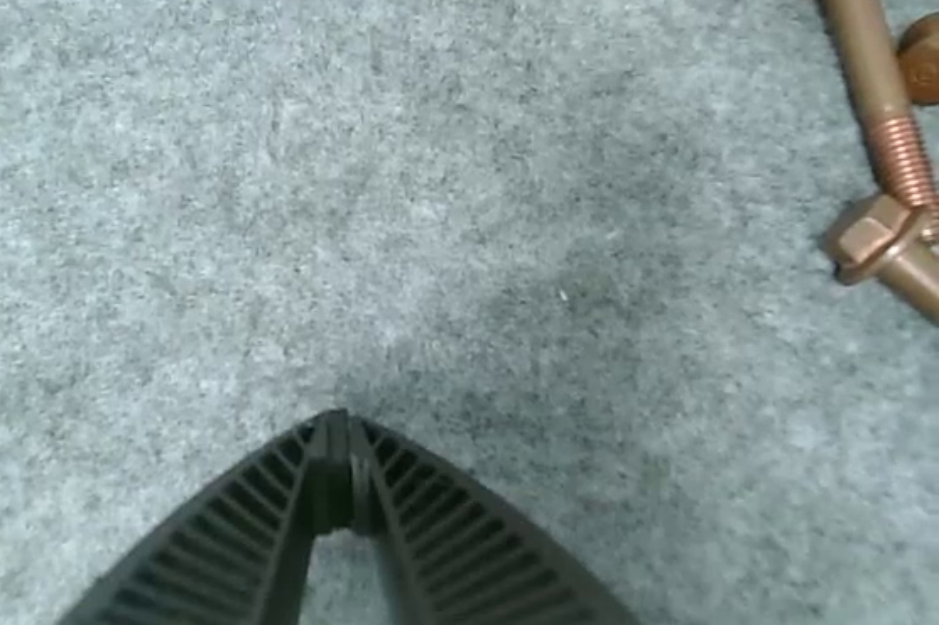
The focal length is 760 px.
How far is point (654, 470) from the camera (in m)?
0.150
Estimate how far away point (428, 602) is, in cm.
8.5
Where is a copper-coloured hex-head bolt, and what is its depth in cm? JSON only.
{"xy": [873, 240], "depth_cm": 15.1}
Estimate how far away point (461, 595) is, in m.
0.087
